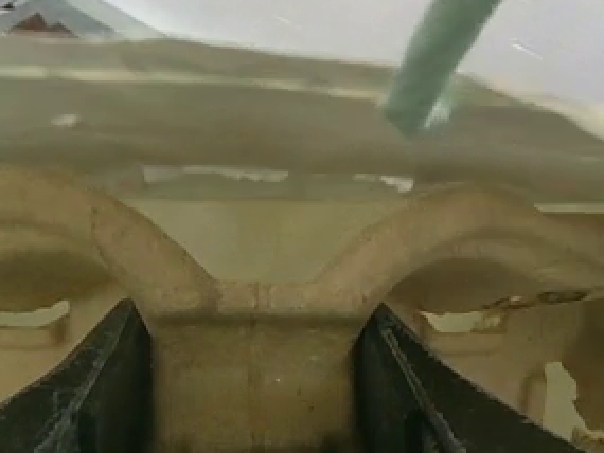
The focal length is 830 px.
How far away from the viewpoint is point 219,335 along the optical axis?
12.1cm

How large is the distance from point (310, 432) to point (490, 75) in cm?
35.8

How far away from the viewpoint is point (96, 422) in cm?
9.2

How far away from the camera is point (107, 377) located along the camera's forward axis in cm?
10.6

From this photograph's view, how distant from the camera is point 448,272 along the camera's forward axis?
136 mm

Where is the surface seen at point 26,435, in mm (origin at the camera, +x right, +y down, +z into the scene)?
(-30, 22, 88)

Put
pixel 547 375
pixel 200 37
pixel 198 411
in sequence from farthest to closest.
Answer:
pixel 200 37
pixel 547 375
pixel 198 411

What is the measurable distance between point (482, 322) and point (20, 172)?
3.47 inches

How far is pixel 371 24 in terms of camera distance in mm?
485

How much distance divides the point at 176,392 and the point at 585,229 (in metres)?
0.071

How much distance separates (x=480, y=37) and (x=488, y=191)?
32.2 centimetres

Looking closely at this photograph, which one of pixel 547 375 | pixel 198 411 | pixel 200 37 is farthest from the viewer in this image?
pixel 200 37

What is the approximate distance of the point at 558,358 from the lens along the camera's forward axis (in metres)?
0.166

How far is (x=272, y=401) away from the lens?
0.393ft

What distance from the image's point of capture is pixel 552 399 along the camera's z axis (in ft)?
0.549

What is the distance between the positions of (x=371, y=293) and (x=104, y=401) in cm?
4.3

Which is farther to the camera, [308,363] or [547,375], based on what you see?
[547,375]

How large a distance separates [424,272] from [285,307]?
0.027 m

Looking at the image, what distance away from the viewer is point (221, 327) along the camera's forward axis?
12.1 centimetres

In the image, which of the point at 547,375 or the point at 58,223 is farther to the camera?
the point at 547,375

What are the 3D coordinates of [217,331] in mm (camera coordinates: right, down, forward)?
(-12, 15, 121)

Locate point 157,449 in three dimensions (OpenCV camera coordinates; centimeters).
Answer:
(-2.1, 3.2, 11.8)
